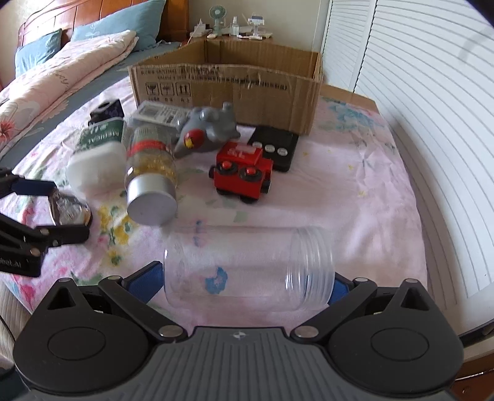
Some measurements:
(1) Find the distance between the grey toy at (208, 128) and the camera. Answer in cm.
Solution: 18.6
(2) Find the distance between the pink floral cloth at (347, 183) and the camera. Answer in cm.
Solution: 22.2
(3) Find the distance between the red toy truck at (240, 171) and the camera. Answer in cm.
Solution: 18.6
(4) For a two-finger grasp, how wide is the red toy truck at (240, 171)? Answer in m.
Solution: 0.048
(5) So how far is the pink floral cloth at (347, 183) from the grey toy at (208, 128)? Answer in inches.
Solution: 5.9
